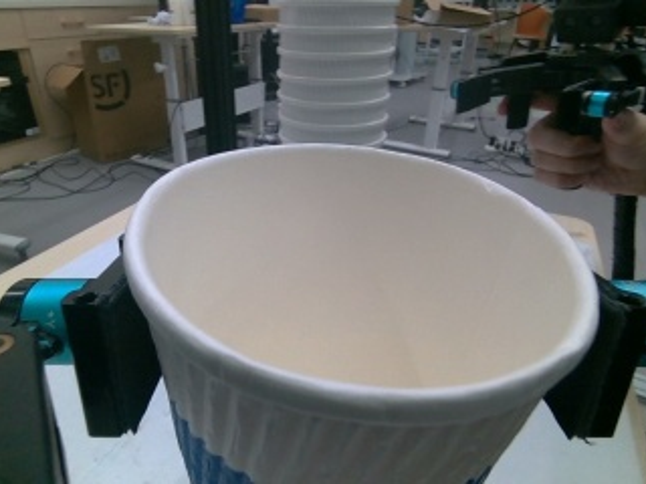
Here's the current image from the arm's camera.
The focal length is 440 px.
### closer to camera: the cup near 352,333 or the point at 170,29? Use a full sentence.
Depth-wise, of the cup near 352,333 and the point at 170,29, the nearer is the cup near 352,333.

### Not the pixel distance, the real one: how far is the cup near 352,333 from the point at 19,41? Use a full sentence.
Going straight from the cup near 352,333 to the point at 19,41 covers 2.87 m.

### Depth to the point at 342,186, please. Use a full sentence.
Along the camera's viewing axis, the point at 342,186 is 0.10 m out.

